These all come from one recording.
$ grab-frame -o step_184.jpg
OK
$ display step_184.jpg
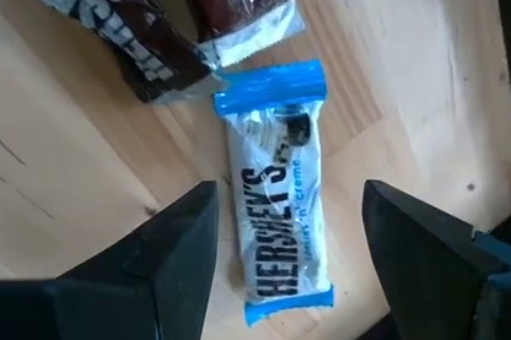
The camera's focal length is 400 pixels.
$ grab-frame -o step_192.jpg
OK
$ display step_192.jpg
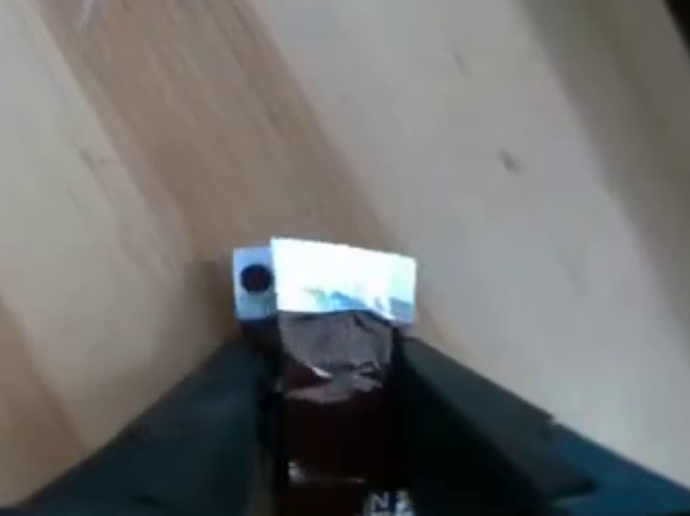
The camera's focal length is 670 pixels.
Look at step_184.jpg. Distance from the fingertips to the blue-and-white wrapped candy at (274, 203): 0.6 inches.
